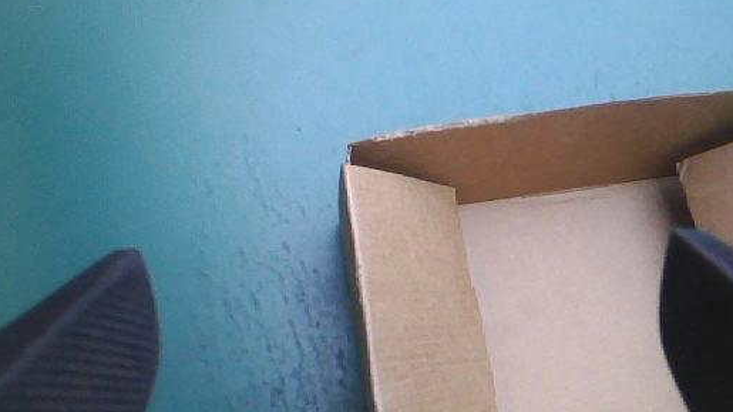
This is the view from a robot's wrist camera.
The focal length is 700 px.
Measured sideways from the fingers, the position of the box at [505, 237] is 70 mm right.
From where the picture was taken, the box at [505, 237] is about 459 mm away.
